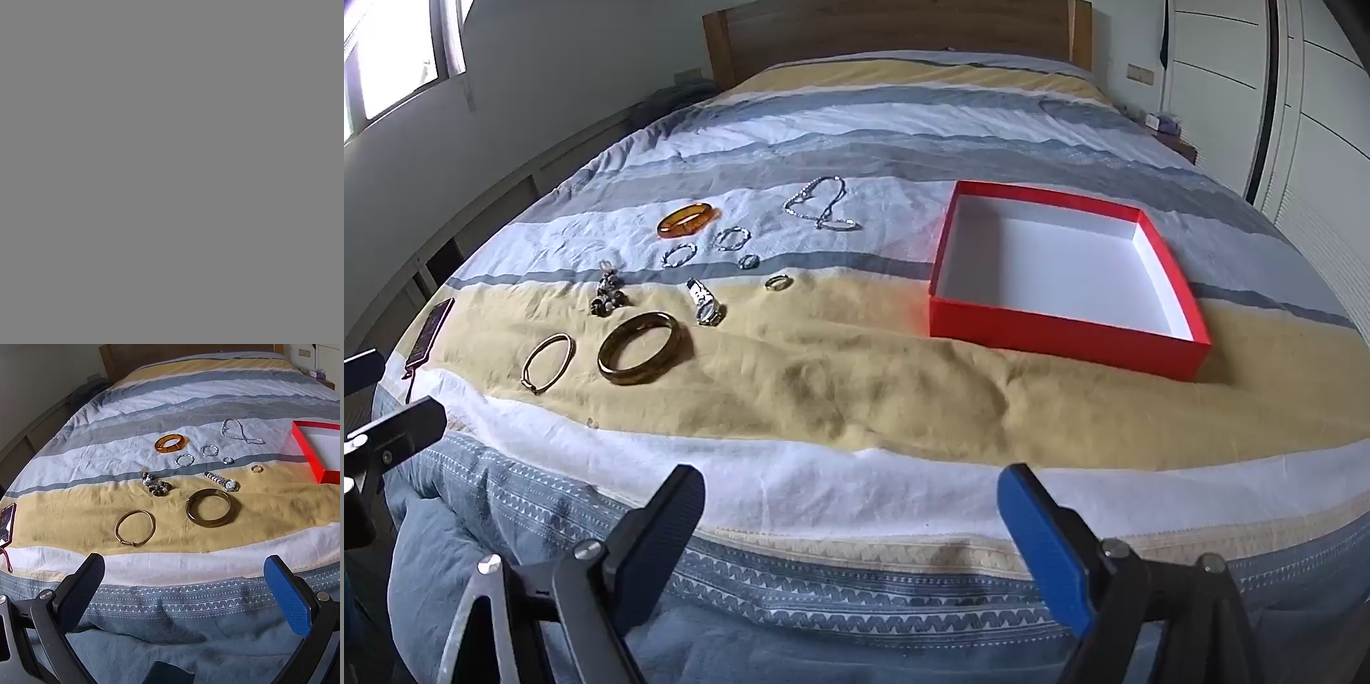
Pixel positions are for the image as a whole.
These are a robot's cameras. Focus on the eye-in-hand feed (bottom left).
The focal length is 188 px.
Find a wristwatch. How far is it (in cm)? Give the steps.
Pixel: (223, 482)
Edges: (209, 478), (238, 488)
Apparent size = √((238 - 209)² + (488 - 478)²) = 31 px
True size ≈ 5.8 cm
Depth = focal length · true size / apparent size = 188 · 5.8 / 31 = 35.2 cm
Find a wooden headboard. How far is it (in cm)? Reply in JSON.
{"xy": [192, 346], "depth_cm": 134.5}
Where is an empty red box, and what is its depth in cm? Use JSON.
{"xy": [335, 452], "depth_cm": 34.2}
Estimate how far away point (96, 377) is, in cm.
155.1
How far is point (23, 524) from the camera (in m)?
0.335
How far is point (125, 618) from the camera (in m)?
0.178
